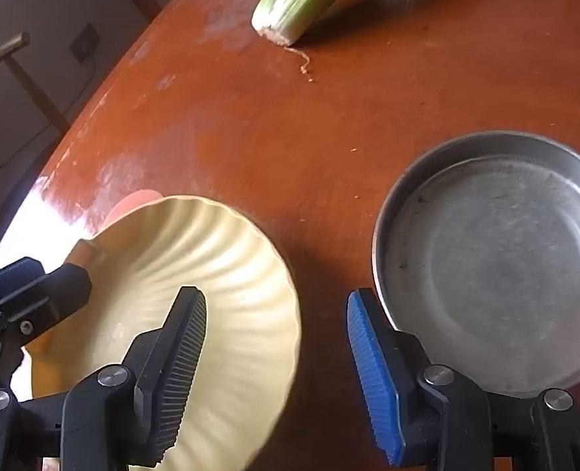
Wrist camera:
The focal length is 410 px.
Question: I want to know how far point x=554, y=395 is from the camera. In mm, please.
Answer: 68 mm

Question: Please tell me the depth of point x=544, y=262 as seen from the camera. In mm, please.
Answer: 177 mm

Question: What's the z-distance of point x=178, y=360 from the camera, in mm?
Answer: 91 mm

Question: Is point x=57, y=7 more distant from the camera than 600 mm?
Answer: yes

